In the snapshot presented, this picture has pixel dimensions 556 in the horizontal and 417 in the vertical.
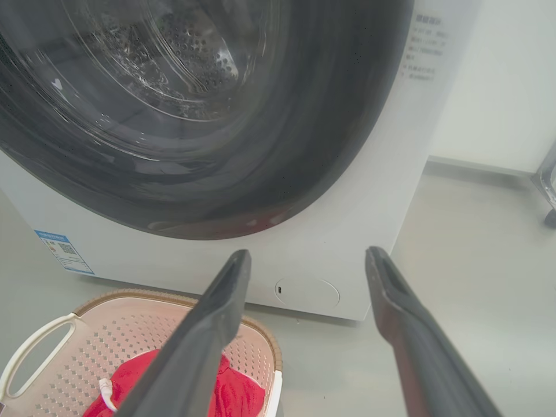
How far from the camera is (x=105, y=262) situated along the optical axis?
0.550 metres

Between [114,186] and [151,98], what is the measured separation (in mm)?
120

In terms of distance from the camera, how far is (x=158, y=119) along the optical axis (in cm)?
36.1

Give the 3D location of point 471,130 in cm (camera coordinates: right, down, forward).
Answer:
(59.0, -24.0, 83.4)

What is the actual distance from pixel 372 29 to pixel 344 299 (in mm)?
378

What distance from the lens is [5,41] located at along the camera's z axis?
1.029ft

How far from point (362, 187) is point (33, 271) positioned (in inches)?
28.17

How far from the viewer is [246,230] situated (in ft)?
1.164

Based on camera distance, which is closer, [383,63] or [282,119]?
[383,63]

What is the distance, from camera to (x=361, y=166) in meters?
0.306

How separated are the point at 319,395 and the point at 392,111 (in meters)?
0.420

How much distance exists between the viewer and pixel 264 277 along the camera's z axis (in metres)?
0.467

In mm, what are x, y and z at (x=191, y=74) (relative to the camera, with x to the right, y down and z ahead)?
(-93, -145, 330)

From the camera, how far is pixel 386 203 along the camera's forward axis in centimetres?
32.8

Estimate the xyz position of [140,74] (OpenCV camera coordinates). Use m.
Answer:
(-0.152, -0.149, 0.342)

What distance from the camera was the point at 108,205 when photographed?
1.291 ft

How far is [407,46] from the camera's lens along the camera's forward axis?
231 mm

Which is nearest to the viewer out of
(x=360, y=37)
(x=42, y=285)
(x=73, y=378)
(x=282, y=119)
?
(x=360, y=37)

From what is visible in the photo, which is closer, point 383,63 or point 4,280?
point 383,63

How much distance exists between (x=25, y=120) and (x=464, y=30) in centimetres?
45.1

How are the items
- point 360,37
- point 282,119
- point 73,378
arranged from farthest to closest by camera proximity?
point 73,378, point 282,119, point 360,37

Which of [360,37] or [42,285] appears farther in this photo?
[42,285]

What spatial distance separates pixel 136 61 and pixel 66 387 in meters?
0.428
